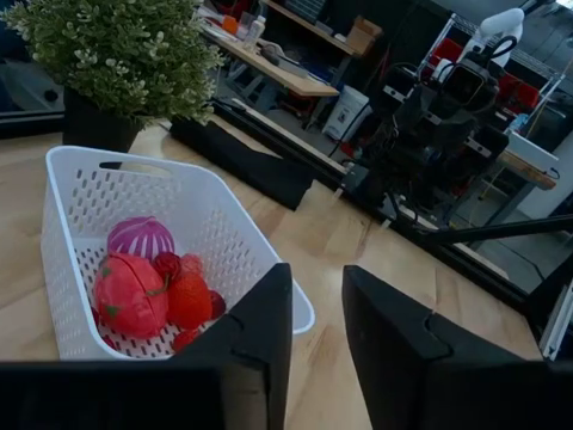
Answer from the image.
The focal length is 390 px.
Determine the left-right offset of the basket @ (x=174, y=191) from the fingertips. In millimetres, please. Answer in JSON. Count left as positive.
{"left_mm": 110}
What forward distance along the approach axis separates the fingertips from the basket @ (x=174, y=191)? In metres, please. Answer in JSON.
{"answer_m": 0.249}
